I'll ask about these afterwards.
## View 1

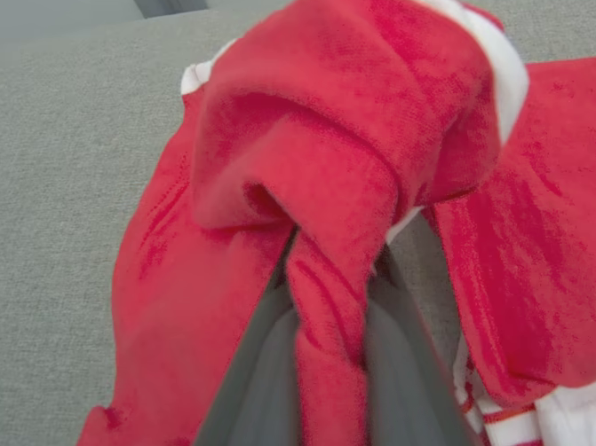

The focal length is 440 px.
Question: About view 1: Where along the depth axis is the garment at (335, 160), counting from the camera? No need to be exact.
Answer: about 7 cm

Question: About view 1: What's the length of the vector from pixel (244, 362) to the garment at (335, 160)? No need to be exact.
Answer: about 4 cm

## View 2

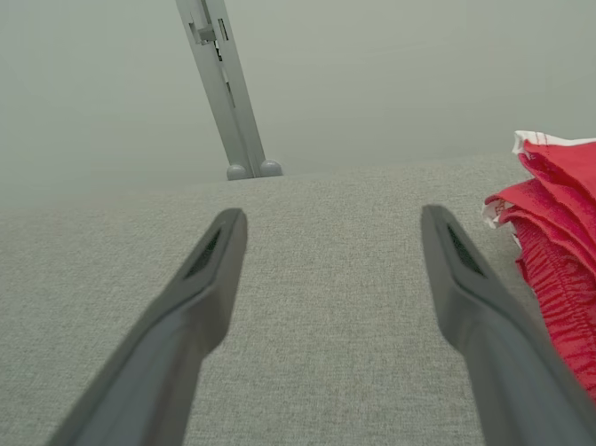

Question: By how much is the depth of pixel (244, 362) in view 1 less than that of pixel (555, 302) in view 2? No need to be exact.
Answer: 12 cm

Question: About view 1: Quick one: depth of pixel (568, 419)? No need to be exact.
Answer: about 15 cm

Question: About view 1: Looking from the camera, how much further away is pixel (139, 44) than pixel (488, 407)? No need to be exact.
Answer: about 19 cm

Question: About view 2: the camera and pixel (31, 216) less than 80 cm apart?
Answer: yes

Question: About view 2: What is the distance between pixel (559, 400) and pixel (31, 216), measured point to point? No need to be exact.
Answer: about 58 cm

